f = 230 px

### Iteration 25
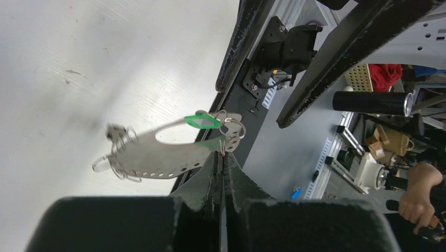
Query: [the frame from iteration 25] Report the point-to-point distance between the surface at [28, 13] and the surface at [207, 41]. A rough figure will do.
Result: 268 mm
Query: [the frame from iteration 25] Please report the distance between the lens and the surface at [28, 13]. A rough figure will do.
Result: 281 mm

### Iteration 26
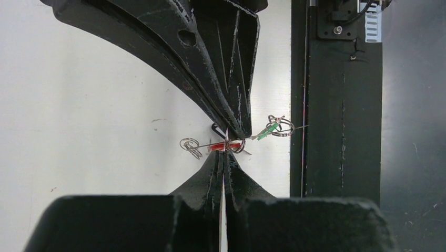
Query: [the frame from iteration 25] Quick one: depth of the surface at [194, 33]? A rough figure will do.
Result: 424 mm

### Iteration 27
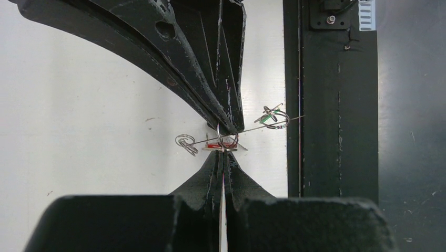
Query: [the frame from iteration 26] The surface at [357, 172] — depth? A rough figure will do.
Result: 388 mm
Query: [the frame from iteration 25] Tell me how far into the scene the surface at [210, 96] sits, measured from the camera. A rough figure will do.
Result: 468 mm

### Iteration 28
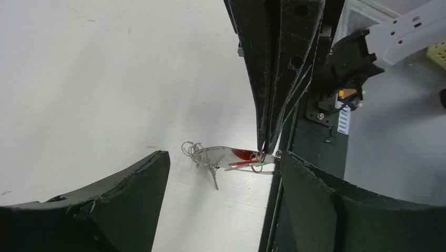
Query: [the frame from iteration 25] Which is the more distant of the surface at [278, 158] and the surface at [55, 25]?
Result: The surface at [278, 158]

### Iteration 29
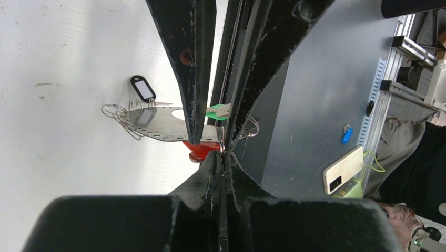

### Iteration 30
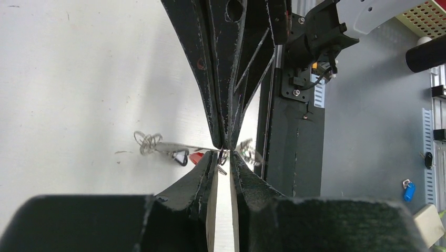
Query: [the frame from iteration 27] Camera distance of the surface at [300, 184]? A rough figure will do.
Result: 389 mm
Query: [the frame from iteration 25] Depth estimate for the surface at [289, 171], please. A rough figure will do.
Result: 685 mm
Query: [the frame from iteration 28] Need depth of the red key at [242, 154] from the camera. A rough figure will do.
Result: 209 mm
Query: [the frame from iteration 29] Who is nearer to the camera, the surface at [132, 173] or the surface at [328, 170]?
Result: The surface at [132, 173]
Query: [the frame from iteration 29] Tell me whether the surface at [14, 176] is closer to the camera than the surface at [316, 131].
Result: Yes
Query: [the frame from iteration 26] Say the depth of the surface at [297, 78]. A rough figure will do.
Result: 403 mm
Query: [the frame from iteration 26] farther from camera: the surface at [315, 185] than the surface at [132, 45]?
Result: Yes
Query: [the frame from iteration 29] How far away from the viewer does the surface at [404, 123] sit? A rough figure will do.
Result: 848 mm
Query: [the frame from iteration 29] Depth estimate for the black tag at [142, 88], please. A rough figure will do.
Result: 338 mm
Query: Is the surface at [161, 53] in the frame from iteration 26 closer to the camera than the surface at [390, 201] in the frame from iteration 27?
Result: Yes
